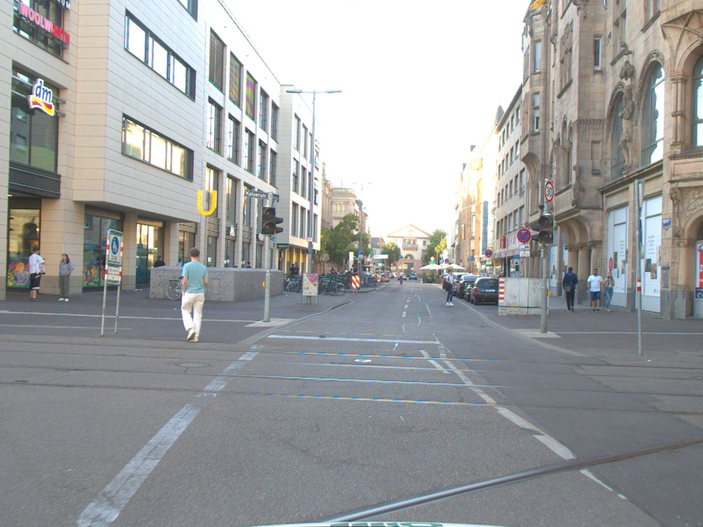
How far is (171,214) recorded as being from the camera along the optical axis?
36897 millimetres

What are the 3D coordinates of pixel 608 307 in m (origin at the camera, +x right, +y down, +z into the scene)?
(10.51, 1.73, 29.01)

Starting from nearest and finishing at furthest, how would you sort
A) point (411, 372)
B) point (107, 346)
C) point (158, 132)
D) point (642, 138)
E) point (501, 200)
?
point (411, 372)
point (107, 346)
point (642, 138)
point (158, 132)
point (501, 200)

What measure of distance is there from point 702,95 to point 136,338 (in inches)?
743

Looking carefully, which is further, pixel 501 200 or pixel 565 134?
pixel 501 200

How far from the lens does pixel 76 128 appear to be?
29299mm

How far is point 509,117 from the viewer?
2735 inches

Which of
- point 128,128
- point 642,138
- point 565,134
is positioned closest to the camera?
point 642,138

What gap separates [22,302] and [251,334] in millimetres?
12334

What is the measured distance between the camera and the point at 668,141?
23940mm

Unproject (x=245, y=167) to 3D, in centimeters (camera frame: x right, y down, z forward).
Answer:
(-860, -743, 5765)

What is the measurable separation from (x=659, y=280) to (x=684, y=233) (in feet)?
10.9

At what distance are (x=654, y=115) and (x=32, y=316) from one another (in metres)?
23.0

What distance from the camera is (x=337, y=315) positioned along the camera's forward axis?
1010 inches

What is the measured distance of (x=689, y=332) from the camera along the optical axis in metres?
20.3

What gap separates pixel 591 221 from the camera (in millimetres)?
33231

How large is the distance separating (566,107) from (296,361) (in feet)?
93.2

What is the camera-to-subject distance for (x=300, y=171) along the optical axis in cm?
7701

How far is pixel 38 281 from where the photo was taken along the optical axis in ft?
83.0

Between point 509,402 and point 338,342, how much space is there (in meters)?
7.40

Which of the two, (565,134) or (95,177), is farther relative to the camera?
(565,134)

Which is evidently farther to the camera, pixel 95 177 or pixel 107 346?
pixel 95 177

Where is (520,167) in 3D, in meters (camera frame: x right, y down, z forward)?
(14.57, -7.95, 61.44)
